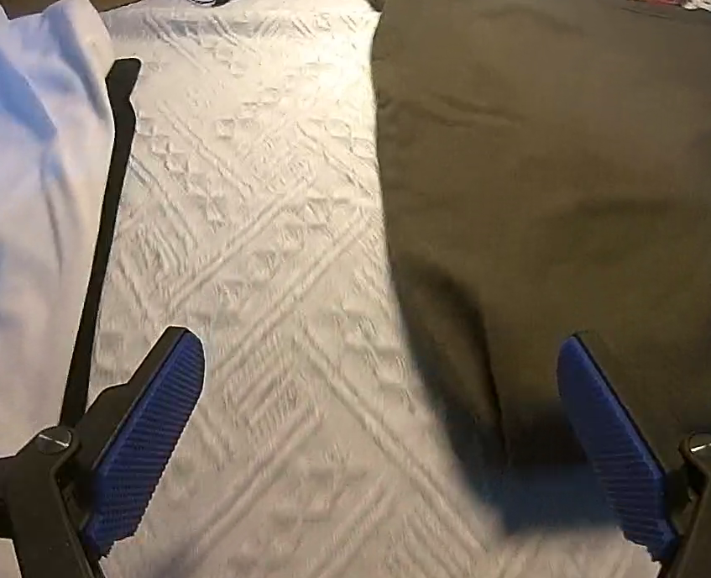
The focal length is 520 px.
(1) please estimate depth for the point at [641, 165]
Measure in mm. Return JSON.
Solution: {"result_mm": 215}
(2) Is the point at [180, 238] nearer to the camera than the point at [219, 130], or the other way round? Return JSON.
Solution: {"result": "point at [180, 238]"}
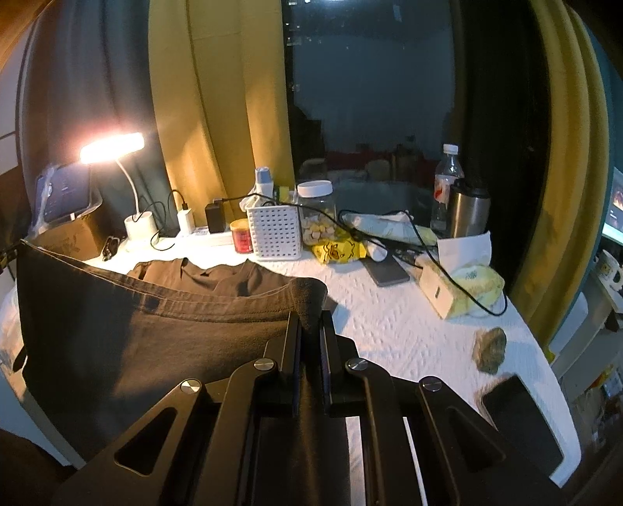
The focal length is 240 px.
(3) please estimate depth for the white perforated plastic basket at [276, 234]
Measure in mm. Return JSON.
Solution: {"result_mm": 451}
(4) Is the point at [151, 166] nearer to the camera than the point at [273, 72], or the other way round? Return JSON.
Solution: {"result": "point at [273, 72]"}
